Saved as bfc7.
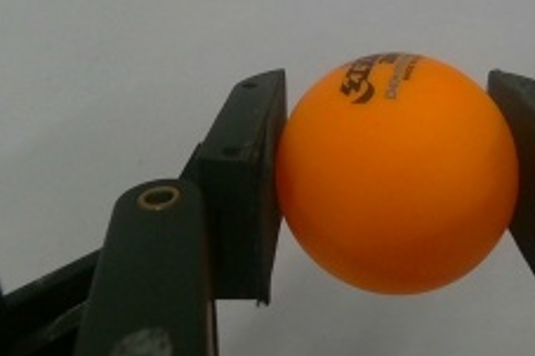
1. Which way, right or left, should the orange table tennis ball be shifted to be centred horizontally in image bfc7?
Left.
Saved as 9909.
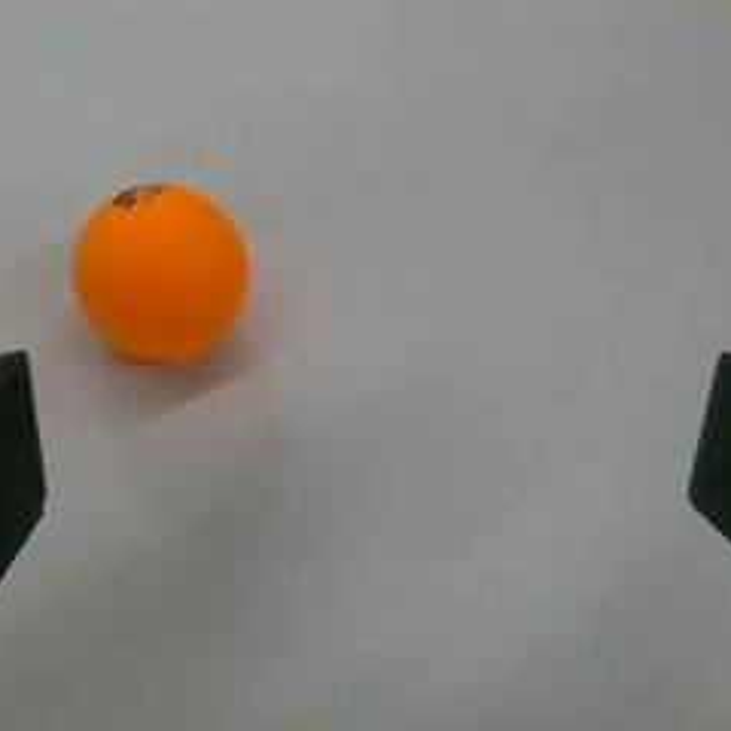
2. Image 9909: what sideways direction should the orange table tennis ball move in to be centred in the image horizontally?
Right.
